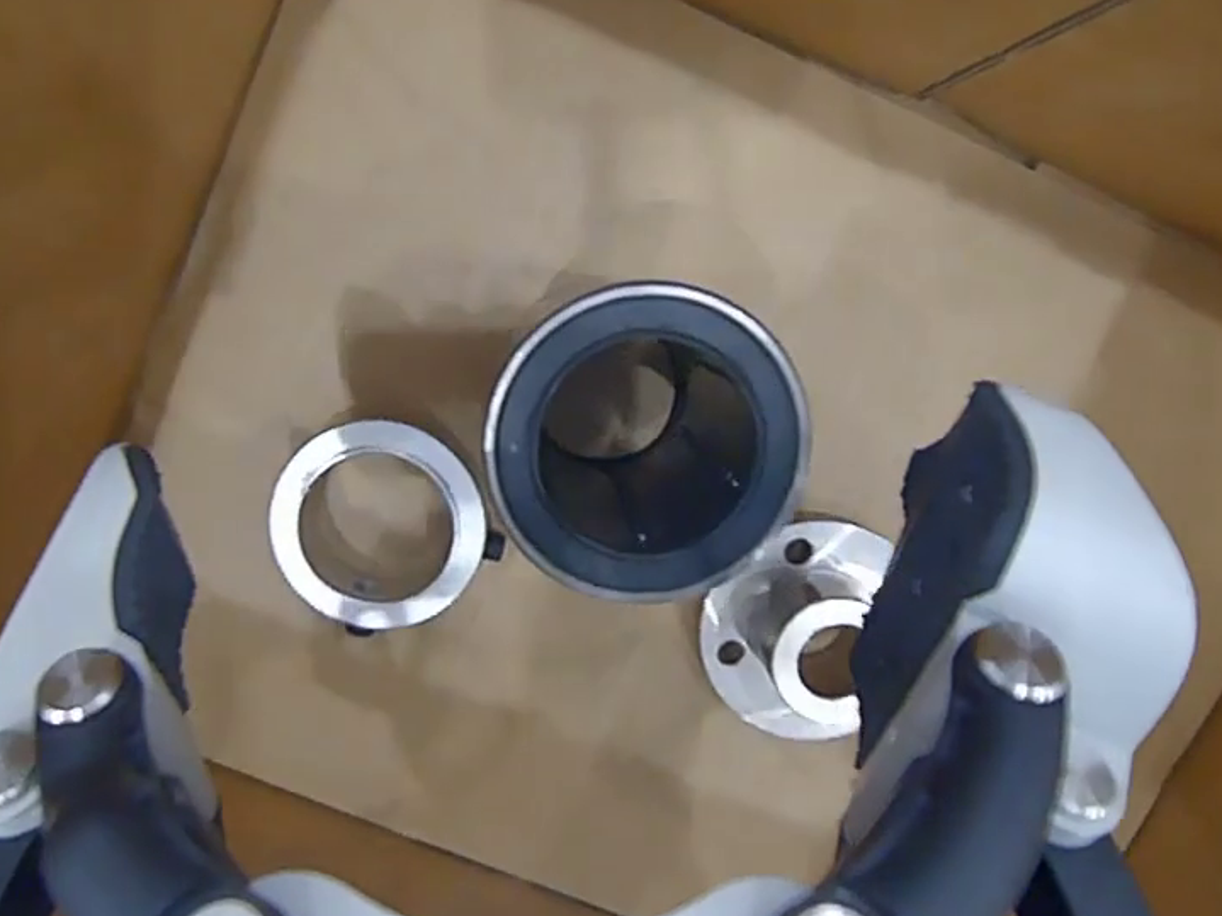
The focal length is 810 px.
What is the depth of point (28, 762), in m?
0.078
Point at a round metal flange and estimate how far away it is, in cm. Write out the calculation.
Pixel: (820, 571)
Endpoints: (767, 732), (808, 520)
Size in the image = √((808 − 767)² + (732 − 520)²) = 216 px
Physical size ≈ 5.4 cm
Distance from the camera = focal length × physical size ÷ size in the image = 810 × 5.4 ÷ 216 = 20.2 cm
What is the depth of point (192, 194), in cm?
17.9
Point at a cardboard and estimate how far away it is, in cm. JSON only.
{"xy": [480, 123], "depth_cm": 18.5}
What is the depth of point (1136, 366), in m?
0.195
